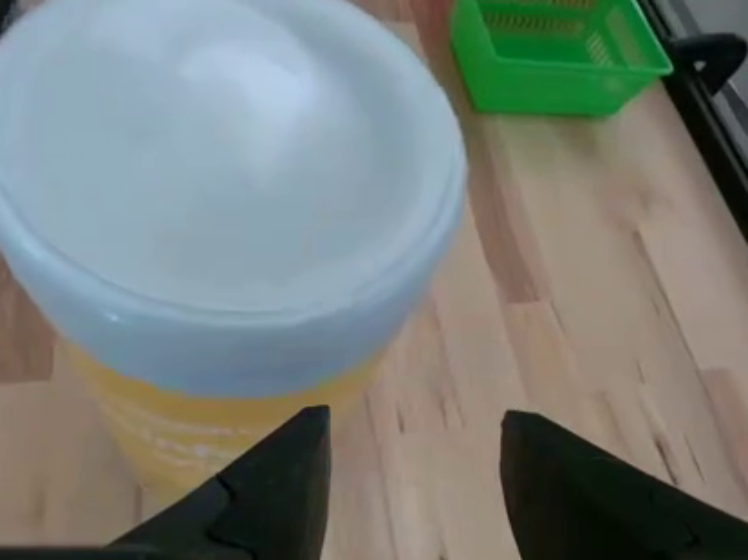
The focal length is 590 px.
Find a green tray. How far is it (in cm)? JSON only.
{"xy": [573, 35], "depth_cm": 51.7}
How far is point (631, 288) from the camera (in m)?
0.41
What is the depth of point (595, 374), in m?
0.37
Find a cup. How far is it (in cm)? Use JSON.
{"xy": [217, 168], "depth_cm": 12.0}
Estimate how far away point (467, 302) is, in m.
0.38
